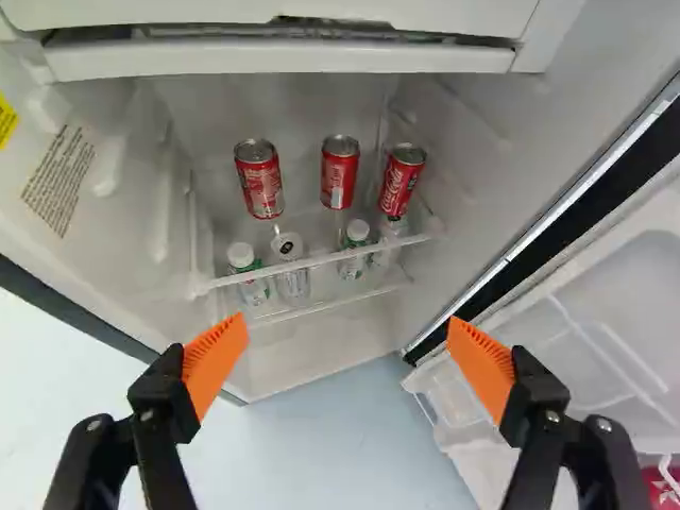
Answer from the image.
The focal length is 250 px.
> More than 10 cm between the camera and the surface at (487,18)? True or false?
True
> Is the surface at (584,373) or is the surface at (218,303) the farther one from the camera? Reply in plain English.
The surface at (218,303) lies farther out.
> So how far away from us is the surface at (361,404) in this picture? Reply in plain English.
Looks like 60.6 cm.
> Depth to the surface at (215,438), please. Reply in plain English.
The surface at (215,438) sits about 52.7 cm away.
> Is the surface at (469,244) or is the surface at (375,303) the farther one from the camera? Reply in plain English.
That's the surface at (375,303).
